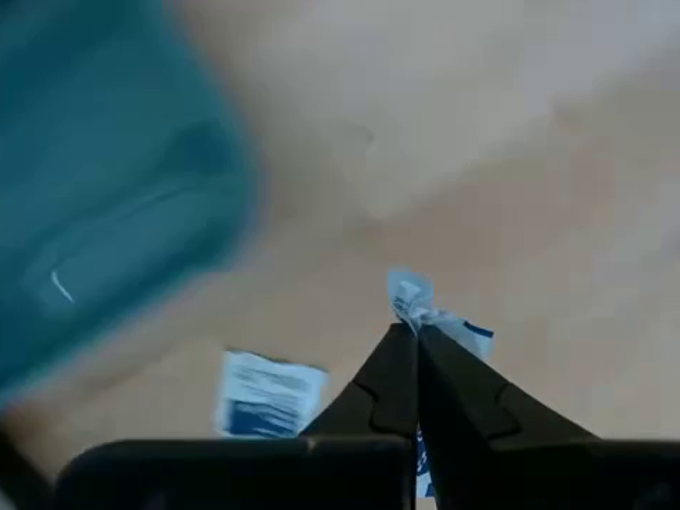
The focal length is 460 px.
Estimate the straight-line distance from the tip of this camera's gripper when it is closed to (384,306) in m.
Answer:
0.103

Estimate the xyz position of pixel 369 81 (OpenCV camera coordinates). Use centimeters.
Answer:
(1.2, -7.3, 19.3)

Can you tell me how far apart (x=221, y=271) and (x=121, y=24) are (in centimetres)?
10.9

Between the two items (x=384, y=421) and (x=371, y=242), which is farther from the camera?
(x=371, y=242)

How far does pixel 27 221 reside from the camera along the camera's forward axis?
0.210 meters

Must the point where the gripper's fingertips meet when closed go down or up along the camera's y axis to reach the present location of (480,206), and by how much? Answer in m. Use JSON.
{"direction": "up", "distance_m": 0.042}

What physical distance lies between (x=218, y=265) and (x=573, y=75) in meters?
0.175

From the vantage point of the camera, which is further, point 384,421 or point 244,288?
point 244,288

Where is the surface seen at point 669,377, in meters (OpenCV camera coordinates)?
(0.160, 0.060, 0.211)

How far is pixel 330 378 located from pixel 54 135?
16.2 centimetres

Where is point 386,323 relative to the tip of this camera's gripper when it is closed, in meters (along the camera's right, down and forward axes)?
(0.004, 0.012, 0.104)

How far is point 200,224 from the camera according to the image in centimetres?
20.7

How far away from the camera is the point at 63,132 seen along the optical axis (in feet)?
0.663

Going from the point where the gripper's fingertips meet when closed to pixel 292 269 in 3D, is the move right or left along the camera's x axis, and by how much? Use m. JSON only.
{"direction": "left", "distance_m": 0.038}

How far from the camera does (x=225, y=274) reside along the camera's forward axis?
21.2 centimetres

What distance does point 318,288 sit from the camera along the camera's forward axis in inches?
8.31

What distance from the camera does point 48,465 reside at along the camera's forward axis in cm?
23.5

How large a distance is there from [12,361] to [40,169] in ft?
0.304

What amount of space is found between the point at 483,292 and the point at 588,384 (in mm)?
71

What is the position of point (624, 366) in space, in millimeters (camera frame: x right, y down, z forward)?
(137, 54, 211)

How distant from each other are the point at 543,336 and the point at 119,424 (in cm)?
20.9

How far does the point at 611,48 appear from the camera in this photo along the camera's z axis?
185mm

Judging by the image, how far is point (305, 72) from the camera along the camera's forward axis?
0.194 m

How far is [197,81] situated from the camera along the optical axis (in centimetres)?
19.5
